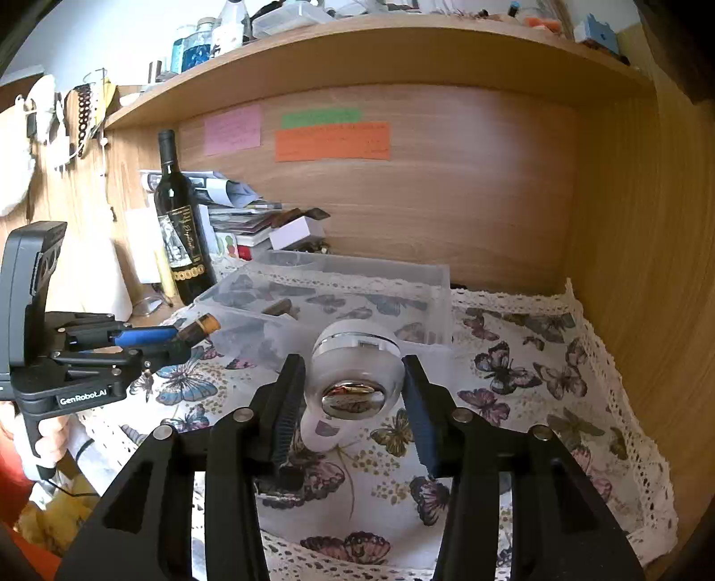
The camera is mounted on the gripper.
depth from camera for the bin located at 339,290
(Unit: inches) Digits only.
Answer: 16.6
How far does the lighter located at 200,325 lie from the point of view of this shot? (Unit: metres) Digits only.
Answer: 0.195
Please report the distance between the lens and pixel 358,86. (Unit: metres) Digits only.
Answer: 0.344
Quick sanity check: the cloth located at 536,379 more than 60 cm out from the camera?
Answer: no
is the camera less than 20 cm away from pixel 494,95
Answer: no
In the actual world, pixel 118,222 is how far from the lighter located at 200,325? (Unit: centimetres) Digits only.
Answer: 39.7
